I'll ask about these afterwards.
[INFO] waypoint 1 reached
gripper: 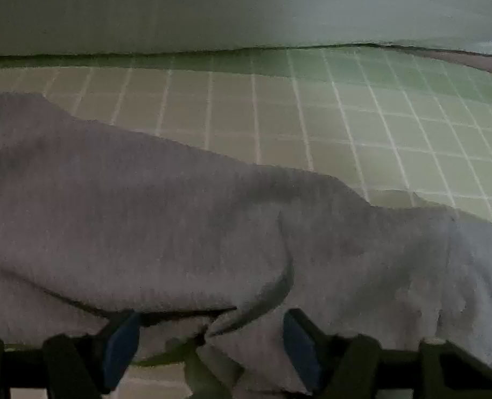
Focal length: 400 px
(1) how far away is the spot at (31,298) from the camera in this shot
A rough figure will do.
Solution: 17 centimetres
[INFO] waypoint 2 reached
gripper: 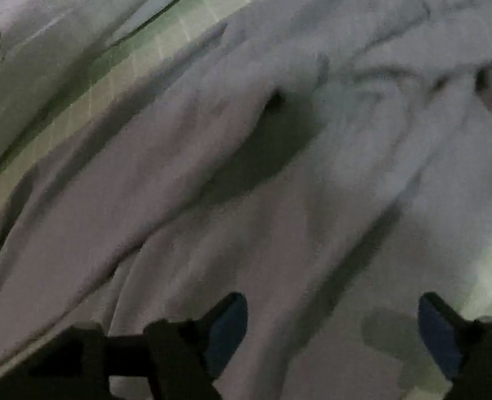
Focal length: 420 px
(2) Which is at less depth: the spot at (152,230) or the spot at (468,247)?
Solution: The spot at (468,247)
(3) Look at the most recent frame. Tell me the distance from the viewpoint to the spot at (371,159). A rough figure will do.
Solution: 22 centimetres
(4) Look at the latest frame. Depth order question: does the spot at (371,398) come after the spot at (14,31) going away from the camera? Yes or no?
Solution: No
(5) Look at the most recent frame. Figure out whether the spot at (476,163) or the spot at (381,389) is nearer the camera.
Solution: The spot at (381,389)
